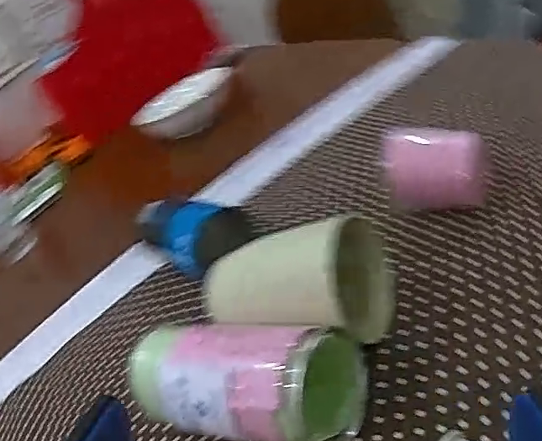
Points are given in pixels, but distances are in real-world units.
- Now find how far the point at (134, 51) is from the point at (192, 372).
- 98.4 cm
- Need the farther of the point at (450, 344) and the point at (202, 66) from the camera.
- The point at (202, 66)
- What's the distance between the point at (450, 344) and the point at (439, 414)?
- 4.7 cm
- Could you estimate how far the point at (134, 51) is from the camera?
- 110.7 cm
